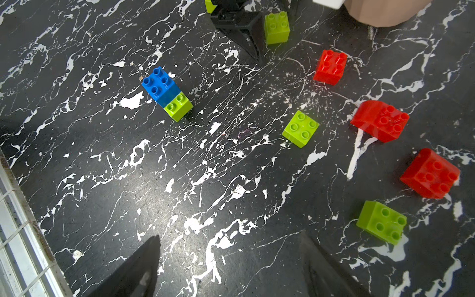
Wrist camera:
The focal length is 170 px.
(1) To slide the square lime brick at pixel column 381, row 221 away from the blue brick at pixel column 159, row 85, which way should I push it, right or left, from the camera's view?
Solution: right
(2) When the blue brick at pixel column 159, row 85 and the square lime brick at pixel column 381, row 221 are slid together sideways, which edge of the blue brick at pixel column 159, row 85 makes contact, left or right?
Solution: right
